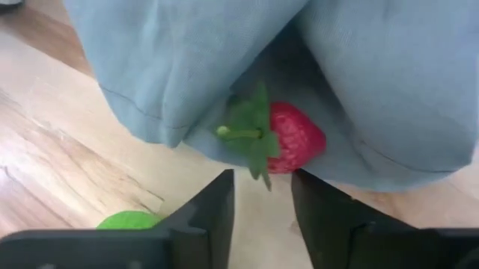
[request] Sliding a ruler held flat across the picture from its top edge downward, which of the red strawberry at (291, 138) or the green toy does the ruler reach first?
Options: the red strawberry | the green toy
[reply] the red strawberry
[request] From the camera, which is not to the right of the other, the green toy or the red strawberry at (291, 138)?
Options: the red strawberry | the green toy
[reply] the green toy
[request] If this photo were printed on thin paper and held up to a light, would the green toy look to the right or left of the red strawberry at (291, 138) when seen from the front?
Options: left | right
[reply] left
